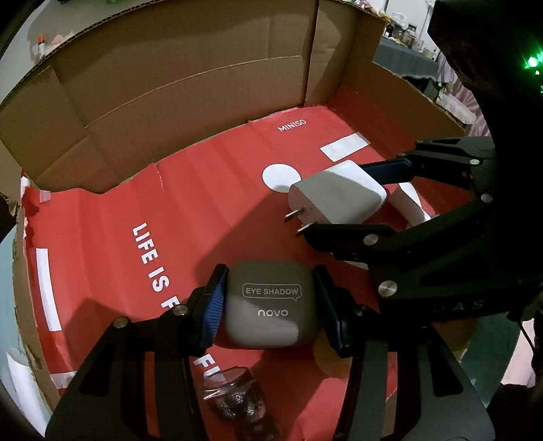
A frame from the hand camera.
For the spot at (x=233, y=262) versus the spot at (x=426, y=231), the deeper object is the spot at (x=233, y=262).
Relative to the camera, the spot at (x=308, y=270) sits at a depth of 11.1 cm.
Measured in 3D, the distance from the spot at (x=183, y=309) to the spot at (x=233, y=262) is 5.9 cm.
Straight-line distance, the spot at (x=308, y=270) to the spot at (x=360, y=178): 7.8 cm.
